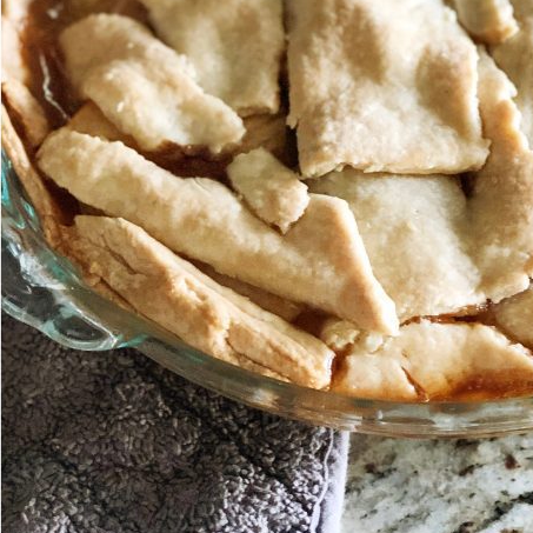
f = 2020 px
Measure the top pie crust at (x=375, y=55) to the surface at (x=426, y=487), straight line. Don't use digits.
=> Twelve centimetres
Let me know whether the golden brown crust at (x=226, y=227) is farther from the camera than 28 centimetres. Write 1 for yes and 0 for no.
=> 1
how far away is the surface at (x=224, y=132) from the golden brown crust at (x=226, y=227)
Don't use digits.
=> Three centimetres
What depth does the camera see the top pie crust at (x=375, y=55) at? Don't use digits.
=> Fifty-six centimetres
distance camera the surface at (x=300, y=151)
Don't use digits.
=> Fifty-four centimetres
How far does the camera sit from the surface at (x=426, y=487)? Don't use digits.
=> Fifty-five centimetres
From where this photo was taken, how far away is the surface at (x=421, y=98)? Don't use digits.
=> Fifty-five centimetres
